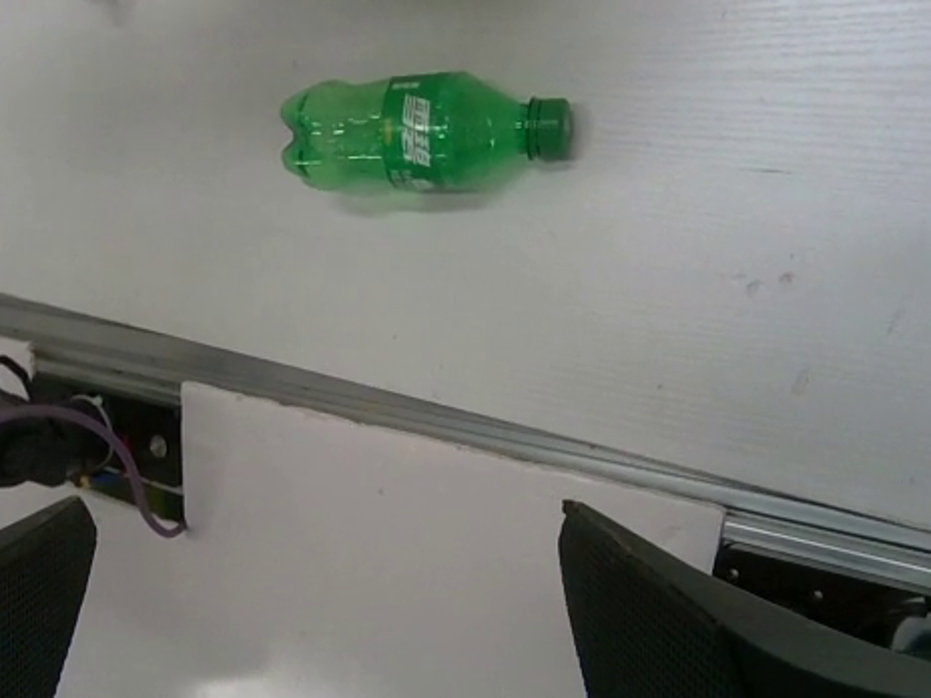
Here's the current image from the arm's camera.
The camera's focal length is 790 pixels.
open gripper how much for the green bottle?
5.9 cm
If you measured straight from the green bottle @ 440,131 to the green cap @ 550,127 with a ruler, what would you get?
5.7 cm
